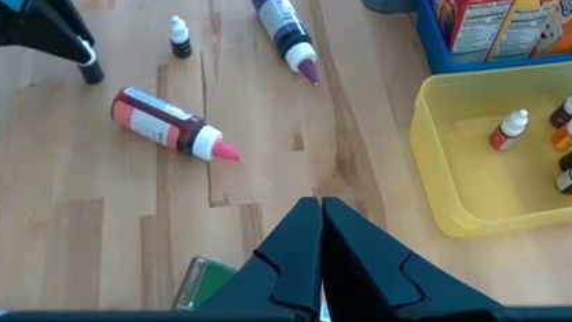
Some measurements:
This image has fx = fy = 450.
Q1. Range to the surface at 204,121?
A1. Around 381 mm

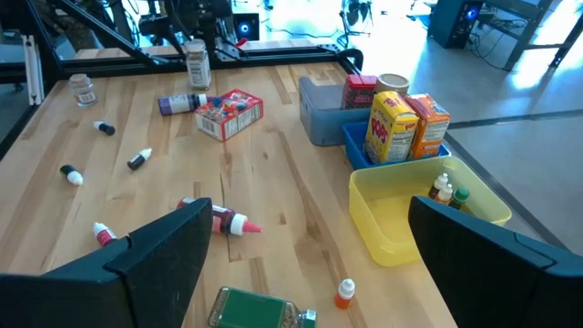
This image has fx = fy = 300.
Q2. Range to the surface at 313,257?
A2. Around 391 mm

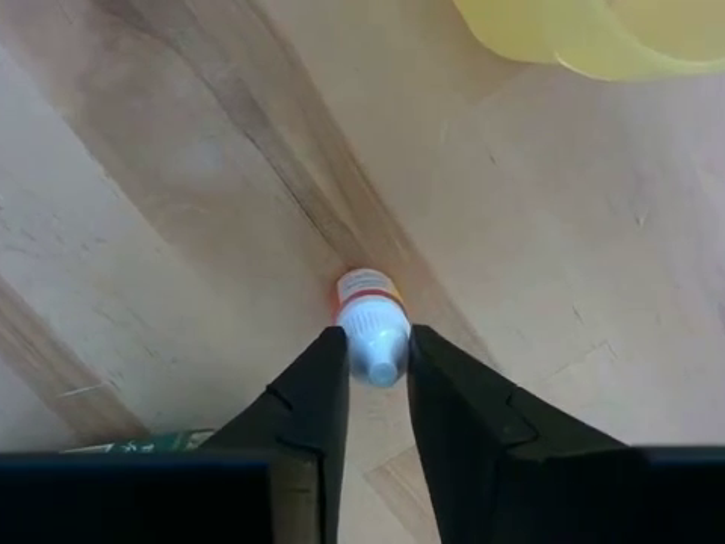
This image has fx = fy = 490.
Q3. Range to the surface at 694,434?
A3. Around 163 mm

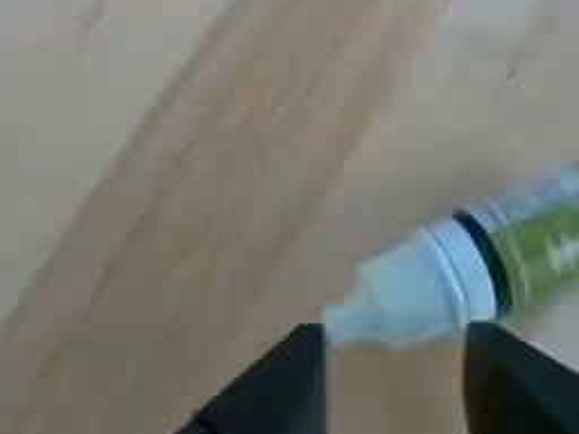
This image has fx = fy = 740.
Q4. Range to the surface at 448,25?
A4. Around 137 mm

